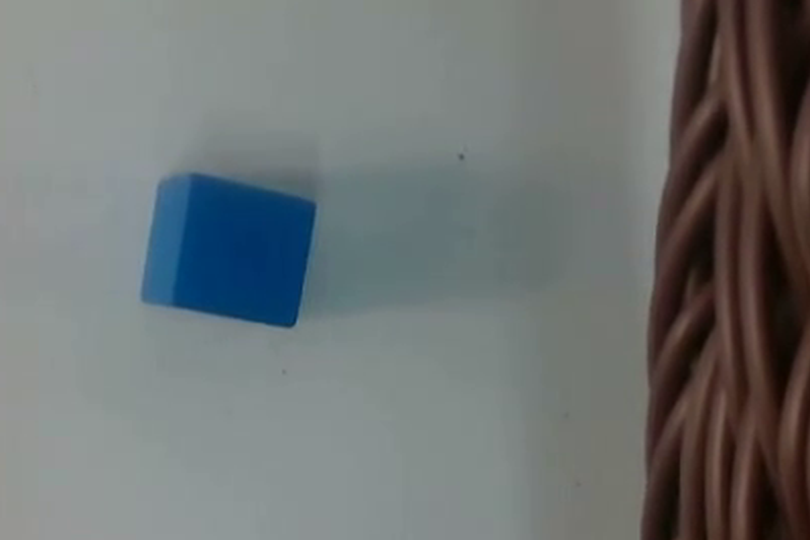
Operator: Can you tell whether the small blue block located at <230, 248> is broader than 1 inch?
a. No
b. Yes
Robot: b.
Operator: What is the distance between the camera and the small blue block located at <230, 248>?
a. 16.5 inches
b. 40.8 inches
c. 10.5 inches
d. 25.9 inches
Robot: c.
